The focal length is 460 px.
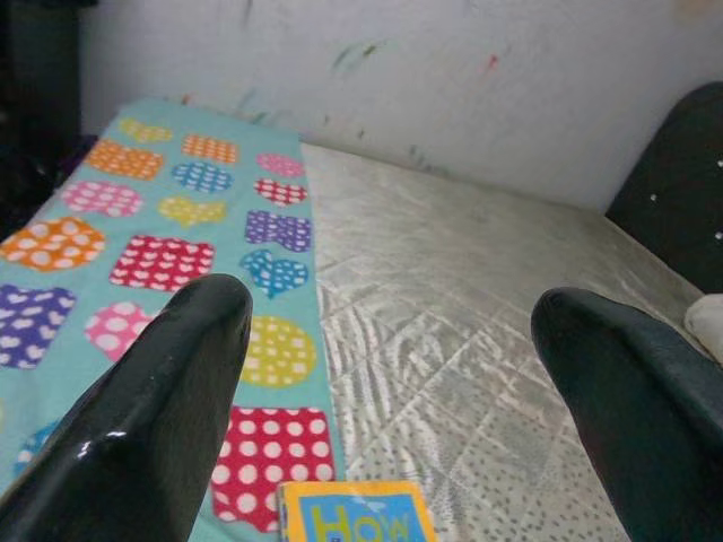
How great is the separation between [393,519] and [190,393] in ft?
1.603

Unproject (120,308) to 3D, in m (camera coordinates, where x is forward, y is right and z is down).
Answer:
(0.610, -0.326, 0.050)

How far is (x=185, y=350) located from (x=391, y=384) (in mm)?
616

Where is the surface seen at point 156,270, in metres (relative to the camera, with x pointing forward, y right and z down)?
(0.696, -0.317, -0.001)

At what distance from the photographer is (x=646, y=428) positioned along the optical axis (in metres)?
0.069

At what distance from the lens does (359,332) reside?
2.421 feet

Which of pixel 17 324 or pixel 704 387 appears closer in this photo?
pixel 704 387

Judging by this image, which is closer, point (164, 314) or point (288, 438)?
point (164, 314)

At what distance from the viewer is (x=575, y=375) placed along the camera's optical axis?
0.089 m

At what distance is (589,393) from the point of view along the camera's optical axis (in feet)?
0.277

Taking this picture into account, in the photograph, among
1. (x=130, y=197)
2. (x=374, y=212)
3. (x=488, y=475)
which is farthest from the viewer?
(x=374, y=212)

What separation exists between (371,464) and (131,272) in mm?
435

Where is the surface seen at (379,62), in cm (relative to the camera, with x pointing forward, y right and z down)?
(136.2, 3.7, -61.7)

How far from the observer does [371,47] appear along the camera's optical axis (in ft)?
4.388

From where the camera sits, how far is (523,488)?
583 mm

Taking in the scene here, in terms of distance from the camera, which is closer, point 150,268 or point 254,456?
point 254,456

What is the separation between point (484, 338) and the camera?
2.739ft

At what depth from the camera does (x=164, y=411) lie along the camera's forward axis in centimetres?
6.1

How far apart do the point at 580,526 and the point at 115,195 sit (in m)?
0.874

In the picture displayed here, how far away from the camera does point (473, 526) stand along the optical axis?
518 mm

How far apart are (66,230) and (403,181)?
37.02 inches

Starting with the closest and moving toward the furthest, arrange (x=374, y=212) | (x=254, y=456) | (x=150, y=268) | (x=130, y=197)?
(x=254, y=456), (x=150, y=268), (x=130, y=197), (x=374, y=212)

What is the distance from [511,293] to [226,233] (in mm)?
614
